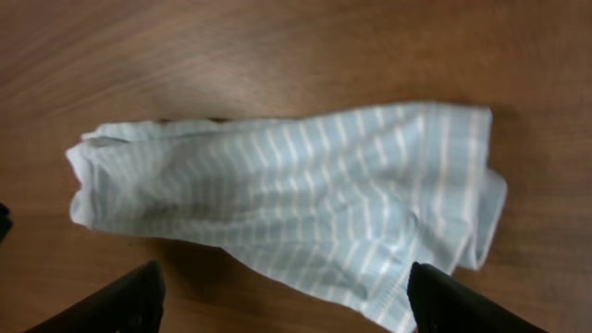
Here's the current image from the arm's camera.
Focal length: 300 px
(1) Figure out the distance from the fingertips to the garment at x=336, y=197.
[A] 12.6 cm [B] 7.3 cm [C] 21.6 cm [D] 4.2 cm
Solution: [B] 7.3 cm
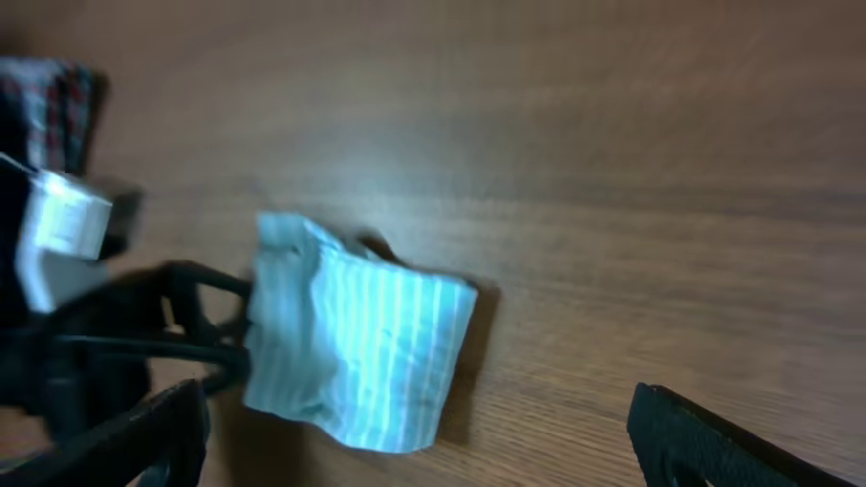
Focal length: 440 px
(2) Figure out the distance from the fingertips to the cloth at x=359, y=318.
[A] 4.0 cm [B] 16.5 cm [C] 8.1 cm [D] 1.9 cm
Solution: [B] 16.5 cm
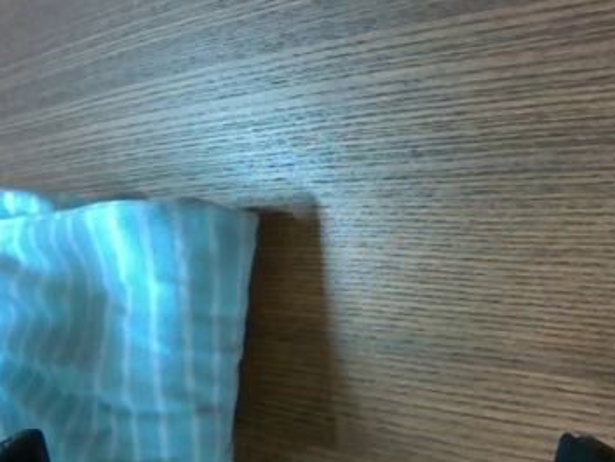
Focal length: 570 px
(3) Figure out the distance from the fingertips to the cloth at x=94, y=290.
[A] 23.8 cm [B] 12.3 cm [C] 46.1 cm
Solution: [B] 12.3 cm
